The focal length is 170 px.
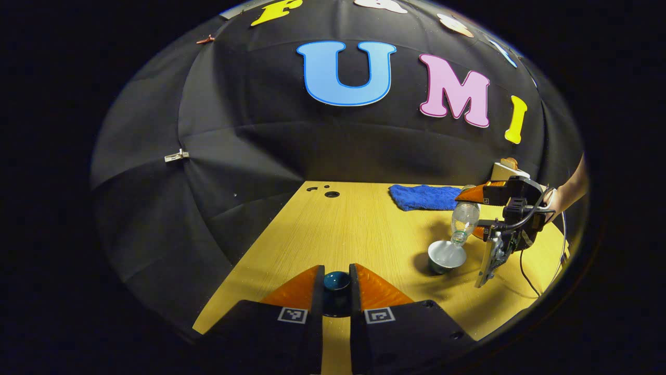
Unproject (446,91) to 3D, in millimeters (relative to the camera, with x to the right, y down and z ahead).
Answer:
(402, -406, 388)

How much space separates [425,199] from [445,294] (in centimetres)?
37.6

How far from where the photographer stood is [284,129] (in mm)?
552

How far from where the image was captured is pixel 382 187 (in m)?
0.663

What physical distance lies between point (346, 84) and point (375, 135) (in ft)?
0.742

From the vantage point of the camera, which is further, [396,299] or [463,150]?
[463,150]

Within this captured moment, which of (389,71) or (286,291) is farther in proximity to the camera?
(389,71)

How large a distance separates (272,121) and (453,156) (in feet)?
2.391

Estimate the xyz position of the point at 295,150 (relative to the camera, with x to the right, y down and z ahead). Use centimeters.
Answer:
(-14.6, -18.0, 60.5)

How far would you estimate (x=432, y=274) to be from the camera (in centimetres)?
24.5

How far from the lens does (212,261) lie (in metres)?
0.505

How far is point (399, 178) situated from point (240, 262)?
2.088ft

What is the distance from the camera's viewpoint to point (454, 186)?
0.622 metres

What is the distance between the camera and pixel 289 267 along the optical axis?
288 millimetres

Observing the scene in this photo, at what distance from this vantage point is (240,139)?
21.74 inches

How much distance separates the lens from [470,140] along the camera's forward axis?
483mm

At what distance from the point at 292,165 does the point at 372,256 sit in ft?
1.633

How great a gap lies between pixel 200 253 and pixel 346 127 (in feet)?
2.589

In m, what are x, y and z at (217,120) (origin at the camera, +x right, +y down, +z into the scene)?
(-0.442, -0.306, 0.461)

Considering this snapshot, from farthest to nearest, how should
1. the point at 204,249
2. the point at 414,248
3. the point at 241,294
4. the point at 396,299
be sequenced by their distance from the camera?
the point at 204,249, the point at 414,248, the point at 241,294, the point at 396,299

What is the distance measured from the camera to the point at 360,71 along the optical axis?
0.398 m

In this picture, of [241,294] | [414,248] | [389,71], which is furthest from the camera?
[389,71]

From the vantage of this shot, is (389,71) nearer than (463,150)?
Yes
